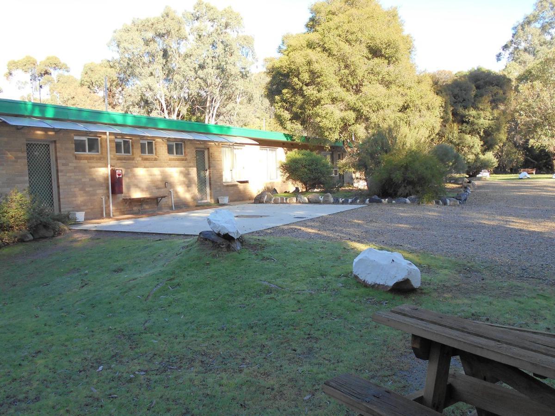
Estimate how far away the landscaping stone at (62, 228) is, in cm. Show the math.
Endpoints: (53, 227), (68, 227)
Physical size ~ 34.1 cm
Size in pixels = 68 - 53 = 15 px
Focal length ~ 450 px
Depth = focal length * physical size / size in pixels = 450 * 34.1 / 15 = 1023.0 cm
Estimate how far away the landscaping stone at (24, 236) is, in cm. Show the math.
Endpoints: (16, 237), (33, 237)
Physical size ~ 35.0 cm
Size in pixels = 33 - 16 = 17 px
Depth = focal length * physical size / size in pixels = 450 * 35.0 / 17 = 926.5 cm
